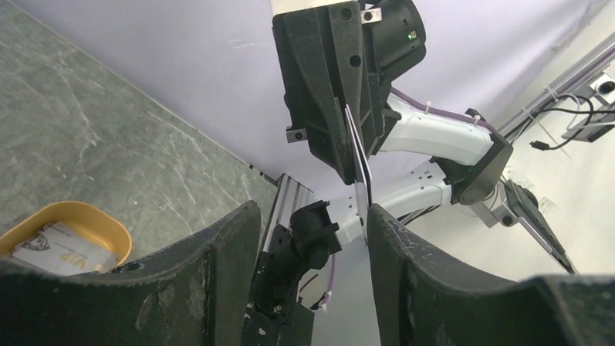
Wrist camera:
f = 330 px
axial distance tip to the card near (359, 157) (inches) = 1.8
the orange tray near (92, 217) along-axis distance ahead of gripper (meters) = 0.125
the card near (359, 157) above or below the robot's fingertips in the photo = above
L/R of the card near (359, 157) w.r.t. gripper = right
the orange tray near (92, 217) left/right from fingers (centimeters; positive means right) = -28.2
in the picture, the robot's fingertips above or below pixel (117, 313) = above
